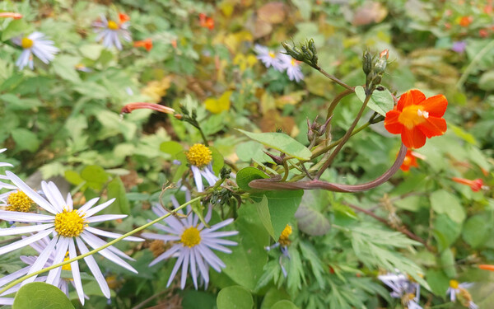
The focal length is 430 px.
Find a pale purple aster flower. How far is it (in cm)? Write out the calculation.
Location: (192, 243)
Endpoints: (156, 205), (219, 272)
Size in the image = sqrt((219 - 156)^2 + (272 - 205)^2) = 92 px
Physical size: about 3.6 cm
Depth = focal length * physical size / size in the image = 430 * 3.6 / 92 = 16.8 cm
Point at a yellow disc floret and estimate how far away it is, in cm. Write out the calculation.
Location: (69, 223)
Endpoints: (55, 222), (86, 226)
Size in the image = sqrt((86 - 55)^2 + (226 - 222)^2) = 31 px
Physical size: about 1.0 cm
Depth = focal length * physical size / size in the image = 430 * 1.0 / 31 = 13.9 cm
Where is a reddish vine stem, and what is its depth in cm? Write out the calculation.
Location: (328, 184)
Endpoints: (250, 186), (398, 168)
Size in the image = sqrt((398 - 250)^2 + (186 - 168)^2) = 149 px
Physical size: about 4.6 cm
Depth = focal length * physical size / size in the image = 430 * 4.6 / 149 = 13.3 cm
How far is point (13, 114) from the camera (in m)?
0.225
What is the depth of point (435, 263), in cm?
22.8
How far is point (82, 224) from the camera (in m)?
0.139
